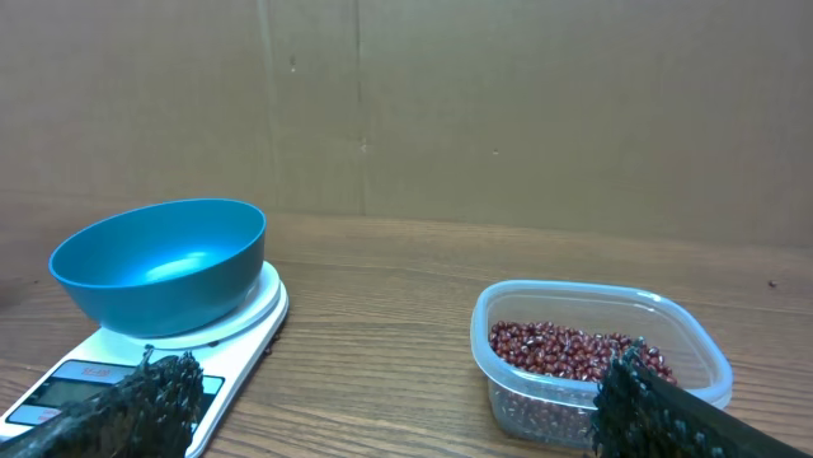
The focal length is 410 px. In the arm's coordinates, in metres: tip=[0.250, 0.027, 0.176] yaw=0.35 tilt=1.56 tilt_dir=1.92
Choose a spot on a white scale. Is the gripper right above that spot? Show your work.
White scale: pixel (226, 345)
Going straight down, the gripper lands: below the image
Offset right in the image ≈ -0.149 m
Offset up in the image ≈ 0.199 m
Image right, in the arm's axes = (cos(yaw), sin(yaw)) = (cos(0.35), sin(0.35)) = (0.939, 0.343)
Image up, in the arm's axes = (-sin(yaw), cos(yaw)) = (-0.343, 0.939)
Move = offset right × image right + offset up × image up = -0.149 × (0.939, 0.343) + 0.199 × (-0.343, 0.939) = (-0.208, 0.136) m
Goal = tip + move = (0.250, 0.027) + (-0.208, 0.136) = (0.042, 0.163) m
Length of the move = √((-0.208)² + 0.136²) = 0.249 m
Lined up (within 0.02 m)? 0.249 ≥ 0.02, so no
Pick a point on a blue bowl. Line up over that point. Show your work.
Blue bowl: pixel (156, 269)
Going straight down, the gripper lands: below the image
Offset right in the image ≈ -0.250 m
Offset up in the image ≈ 0.284 m
Image right, in the arm's axes = (cos(yaw), sin(yaw)) = (cos(0.35), sin(0.35)) = (0.939, 0.343)
Image up, in the arm's axes = (-sin(yaw), cos(yaw)) = (-0.343, 0.939)
Move = offset right × image right + offset up × image up = -0.250 × (0.939, 0.343) + 0.284 × (-0.343, 0.939) = (-0.332, 0.181) m
Goal = tip + move = (0.250, 0.027) + (-0.332, 0.181) = (-0.082, 0.208) m
Length of the move = √((-0.332)² + 0.181²) = 0.378 m
Lined up already (within 0.02 m)? 0.378 ≥ 0.02, so no
